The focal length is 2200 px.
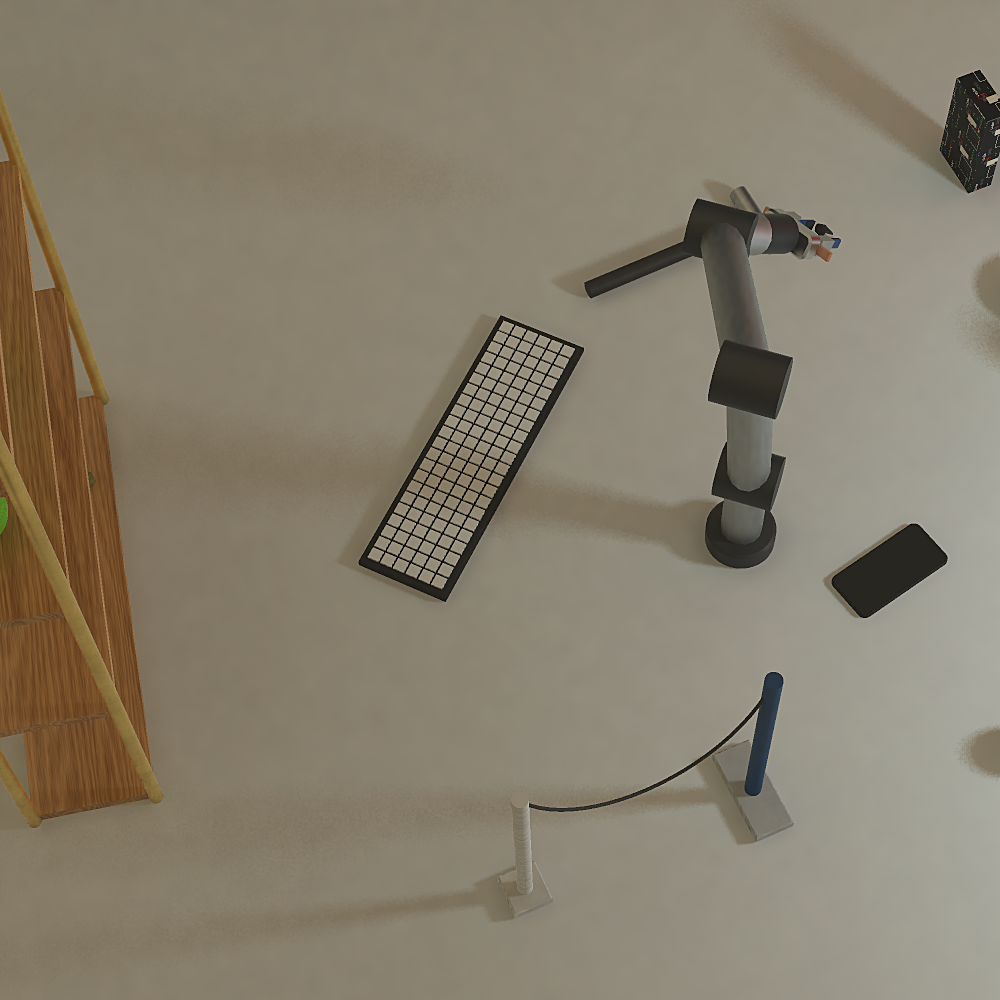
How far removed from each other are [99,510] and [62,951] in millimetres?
608

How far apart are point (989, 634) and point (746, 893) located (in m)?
0.48

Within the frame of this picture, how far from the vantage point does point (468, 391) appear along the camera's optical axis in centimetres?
306.0

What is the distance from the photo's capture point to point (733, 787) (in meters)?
2.77

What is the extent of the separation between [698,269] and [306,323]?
568 millimetres

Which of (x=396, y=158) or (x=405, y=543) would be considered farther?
(x=396, y=158)

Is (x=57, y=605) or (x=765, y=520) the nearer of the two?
(x=57, y=605)

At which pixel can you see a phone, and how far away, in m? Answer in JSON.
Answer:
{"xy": [889, 570], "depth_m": 2.918}

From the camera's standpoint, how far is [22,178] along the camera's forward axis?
2.63 meters

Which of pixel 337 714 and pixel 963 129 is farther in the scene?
pixel 963 129

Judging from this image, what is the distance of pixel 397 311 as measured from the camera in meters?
3.15

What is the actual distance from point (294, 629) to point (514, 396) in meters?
0.45

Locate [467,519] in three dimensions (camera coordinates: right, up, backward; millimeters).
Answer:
(-44, -26, -2963)

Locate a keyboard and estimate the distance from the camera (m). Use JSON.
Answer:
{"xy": [471, 458], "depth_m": 3.008}

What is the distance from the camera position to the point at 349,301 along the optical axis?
10.362 ft

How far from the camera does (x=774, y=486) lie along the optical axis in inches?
108.84

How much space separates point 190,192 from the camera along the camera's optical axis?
326.0 centimetres

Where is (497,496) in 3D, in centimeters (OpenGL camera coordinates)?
(-0.3, 0.5, -298.2)

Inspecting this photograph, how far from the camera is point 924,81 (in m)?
3.32
